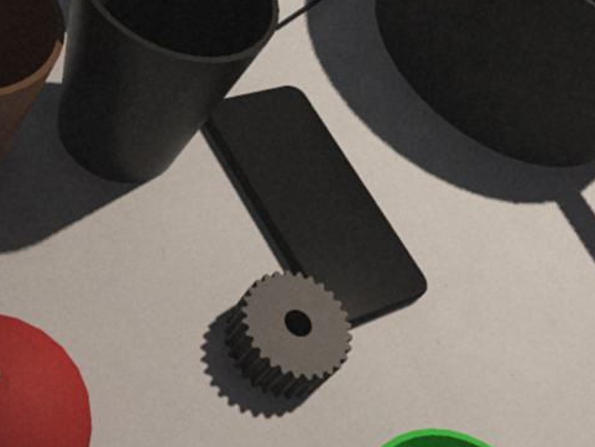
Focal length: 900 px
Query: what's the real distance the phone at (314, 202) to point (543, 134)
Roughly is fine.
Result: 17 cm.
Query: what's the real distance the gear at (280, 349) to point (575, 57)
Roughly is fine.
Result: 24 cm.
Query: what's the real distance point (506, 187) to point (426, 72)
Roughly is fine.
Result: 9 cm.
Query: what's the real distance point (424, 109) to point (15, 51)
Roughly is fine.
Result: 27 cm.
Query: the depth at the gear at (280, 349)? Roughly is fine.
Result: 40 cm.
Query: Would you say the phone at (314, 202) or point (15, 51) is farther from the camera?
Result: The phone at (314, 202).
